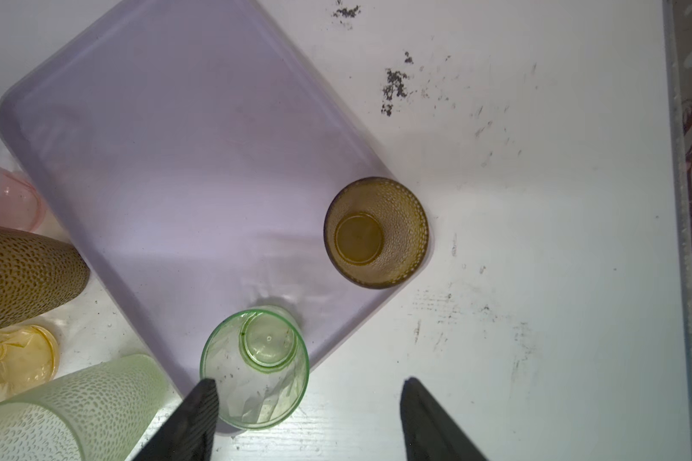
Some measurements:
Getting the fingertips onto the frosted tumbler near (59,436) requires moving 13.6 centimeters left, 7.9 centimeters down and 3.2 centimeters forward.
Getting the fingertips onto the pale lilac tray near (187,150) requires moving 11.9 centimeters left, 2.3 centimeters up and 22.8 centimeters forward.
